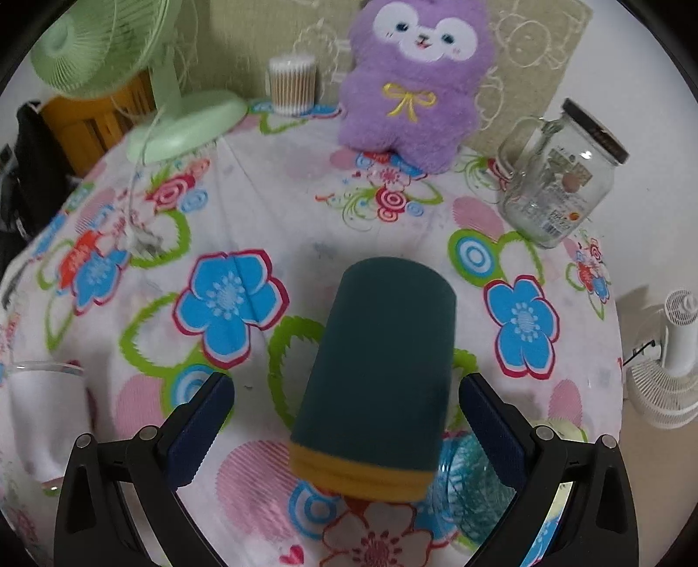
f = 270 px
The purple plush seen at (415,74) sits 6.2 inches from the camera.
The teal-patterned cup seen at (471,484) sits 4.7 inches from the camera.
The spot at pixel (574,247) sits 9.1 inches from the camera.
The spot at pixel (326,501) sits 4.5 inches from the camera.
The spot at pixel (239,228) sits 7.3 inches from the camera.
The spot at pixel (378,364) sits 4.0 inches from the camera.
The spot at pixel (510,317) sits 7.0 inches from the camera.
